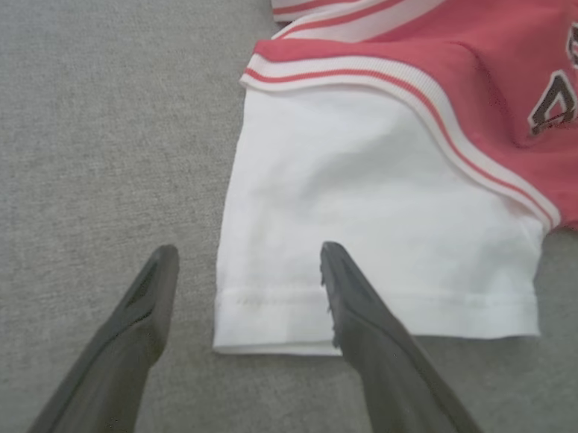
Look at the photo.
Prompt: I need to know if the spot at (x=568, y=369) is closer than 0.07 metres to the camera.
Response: No

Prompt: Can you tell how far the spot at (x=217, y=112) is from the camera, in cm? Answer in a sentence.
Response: Seen from the camera, the spot at (x=217, y=112) lies at a depth of 15.7 centimetres.

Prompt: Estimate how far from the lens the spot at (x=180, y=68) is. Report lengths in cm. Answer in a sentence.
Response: The estimated depth of the spot at (x=180, y=68) from the camera is 16.9 centimetres.

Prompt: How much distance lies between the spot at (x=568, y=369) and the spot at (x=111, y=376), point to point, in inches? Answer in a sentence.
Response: Taking depth into account, the spot at (x=568, y=369) and the spot at (x=111, y=376) are 6.4 inches apart.

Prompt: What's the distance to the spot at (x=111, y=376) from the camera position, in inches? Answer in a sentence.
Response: The spot at (x=111, y=376) has a depth from the camera of 2.4 inches.

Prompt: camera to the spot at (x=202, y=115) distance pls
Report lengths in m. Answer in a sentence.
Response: The spot at (x=202, y=115) is at a depth of 0.154 metres.

